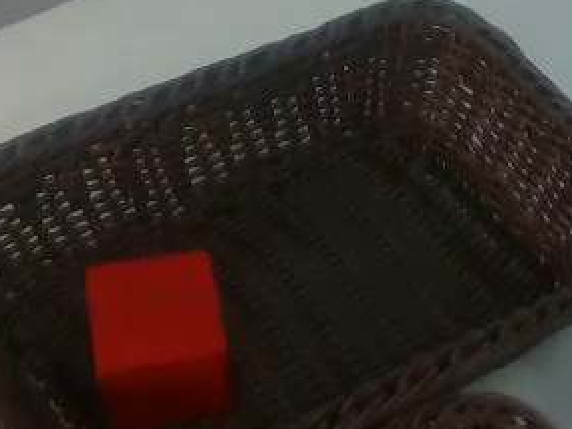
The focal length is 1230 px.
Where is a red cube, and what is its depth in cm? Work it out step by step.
Position in the image: (162, 363)
Endpoints: (144, 257), (171, 424)
Apparent span = sqrt((171 - 144)^2 + (424 - 257)^2) = 169 px
Physical span ≈ 6.8 cm
Depth = focal length * physical span / apparent span = 1230 * 6.8 / 169 = 49.5 cm
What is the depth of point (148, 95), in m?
0.546
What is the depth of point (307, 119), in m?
0.587
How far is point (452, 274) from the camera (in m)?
0.560
